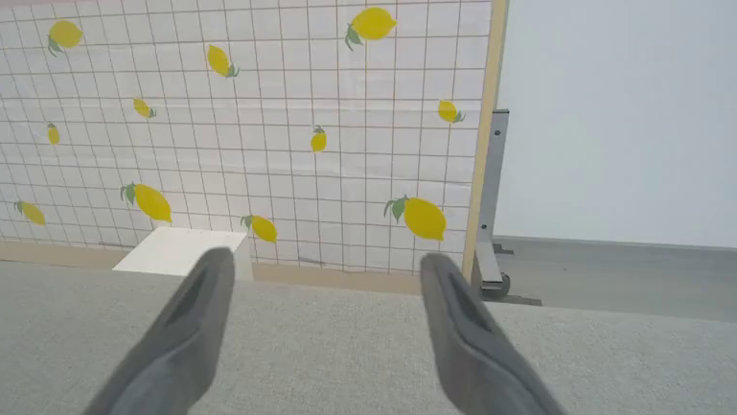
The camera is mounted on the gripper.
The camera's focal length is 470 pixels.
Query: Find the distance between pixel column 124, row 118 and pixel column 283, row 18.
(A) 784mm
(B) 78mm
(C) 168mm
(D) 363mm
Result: D
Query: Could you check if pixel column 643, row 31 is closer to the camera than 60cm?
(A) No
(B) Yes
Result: A
